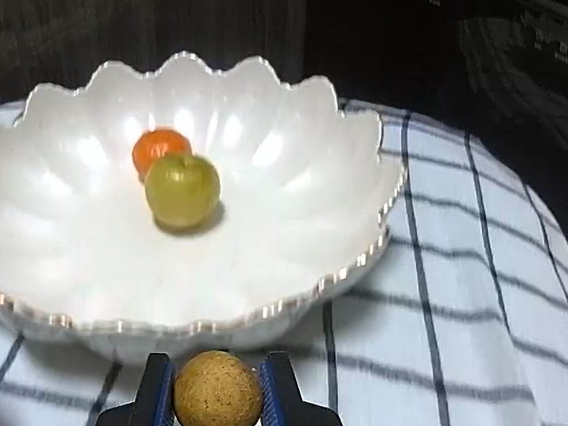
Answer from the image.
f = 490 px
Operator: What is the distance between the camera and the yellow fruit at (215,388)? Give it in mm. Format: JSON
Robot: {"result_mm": 107}
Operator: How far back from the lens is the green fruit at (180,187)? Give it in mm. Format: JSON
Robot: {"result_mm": 298}
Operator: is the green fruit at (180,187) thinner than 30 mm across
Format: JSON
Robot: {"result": false}
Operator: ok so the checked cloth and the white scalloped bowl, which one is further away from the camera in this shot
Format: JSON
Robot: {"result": "white scalloped bowl"}
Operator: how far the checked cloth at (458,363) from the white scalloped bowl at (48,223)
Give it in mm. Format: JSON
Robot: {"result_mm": 276}
